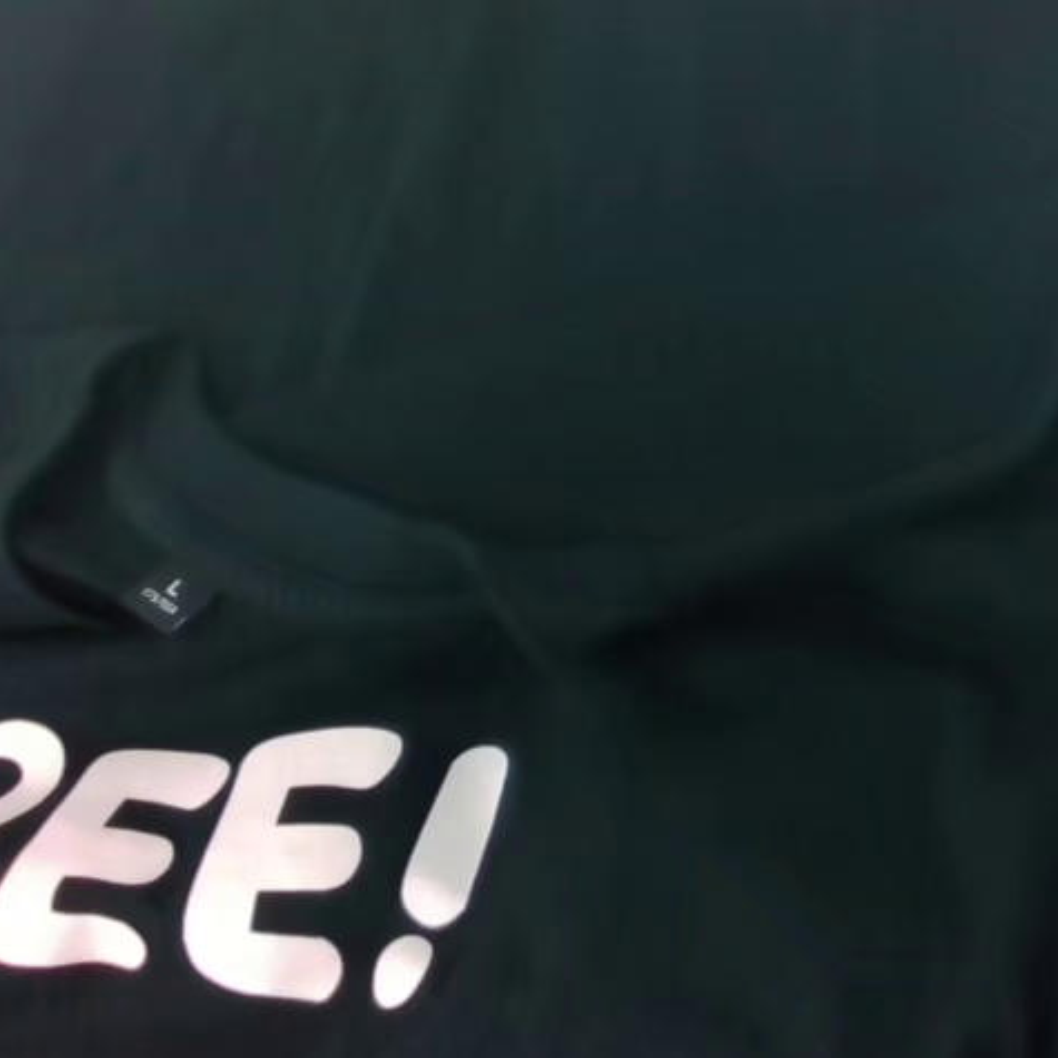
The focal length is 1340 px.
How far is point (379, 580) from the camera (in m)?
0.299
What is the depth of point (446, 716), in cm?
27.8
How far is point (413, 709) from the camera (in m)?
0.282
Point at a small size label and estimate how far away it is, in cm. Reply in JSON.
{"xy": [163, 598], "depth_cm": 31.8}
